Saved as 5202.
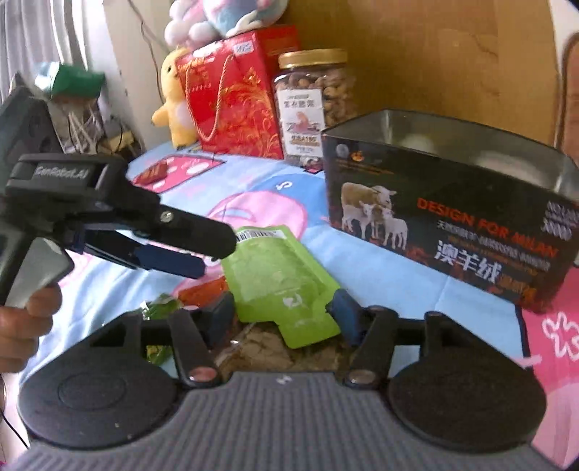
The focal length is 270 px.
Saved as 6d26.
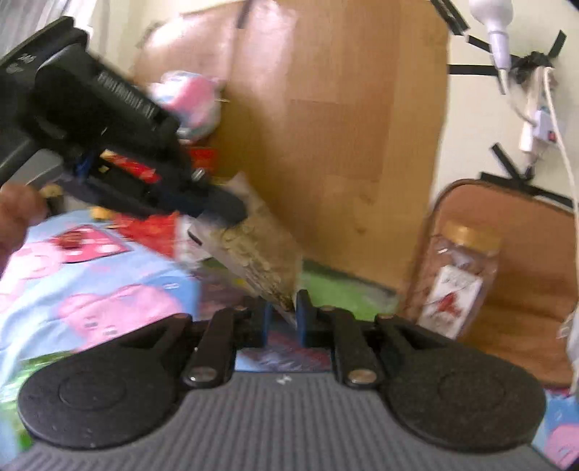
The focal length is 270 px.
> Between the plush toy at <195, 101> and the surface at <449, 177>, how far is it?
~43.7 cm
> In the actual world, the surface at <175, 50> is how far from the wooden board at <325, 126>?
~45.7 cm
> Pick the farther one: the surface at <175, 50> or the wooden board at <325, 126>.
the surface at <175, 50>
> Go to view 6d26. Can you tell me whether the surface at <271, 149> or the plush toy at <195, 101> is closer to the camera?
the plush toy at <195, 101>
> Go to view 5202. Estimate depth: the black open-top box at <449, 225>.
~14.5 cm
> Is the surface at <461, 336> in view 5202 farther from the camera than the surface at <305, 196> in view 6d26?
no
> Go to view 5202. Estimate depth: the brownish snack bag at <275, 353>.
~13.2 cm
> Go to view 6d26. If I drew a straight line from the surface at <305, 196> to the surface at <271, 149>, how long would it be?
~10.8 cm
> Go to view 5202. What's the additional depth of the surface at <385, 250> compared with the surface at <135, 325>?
~12.1 cm
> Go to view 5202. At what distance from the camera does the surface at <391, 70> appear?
~31.6 cm
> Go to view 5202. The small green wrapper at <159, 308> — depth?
~17.2 cm
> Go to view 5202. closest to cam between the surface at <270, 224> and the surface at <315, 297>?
the surface at <315, 297>
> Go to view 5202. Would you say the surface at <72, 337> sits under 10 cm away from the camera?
no
